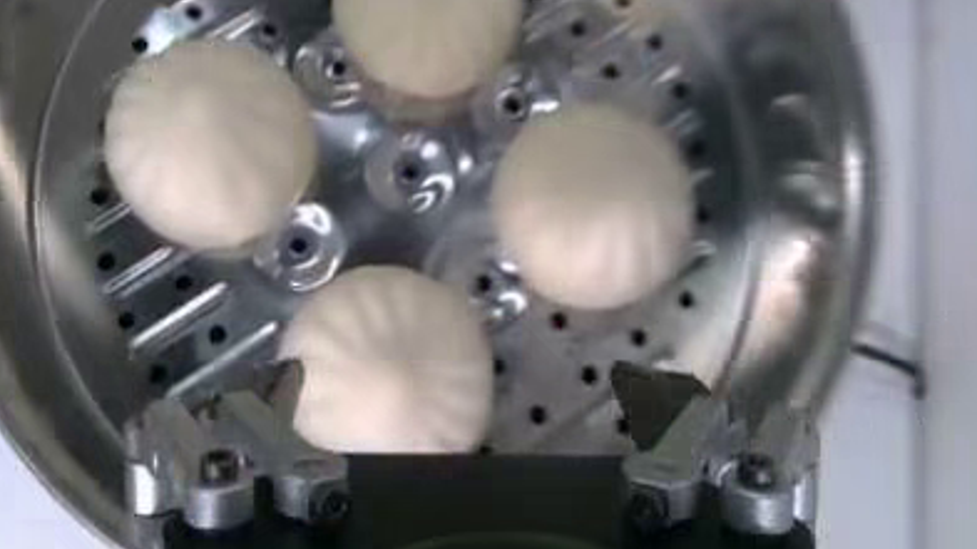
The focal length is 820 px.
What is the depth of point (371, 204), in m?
0.320
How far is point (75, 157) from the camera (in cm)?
31.1
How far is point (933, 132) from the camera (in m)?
0.502
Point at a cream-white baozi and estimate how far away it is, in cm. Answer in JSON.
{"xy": [210, 147], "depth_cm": 27.1}
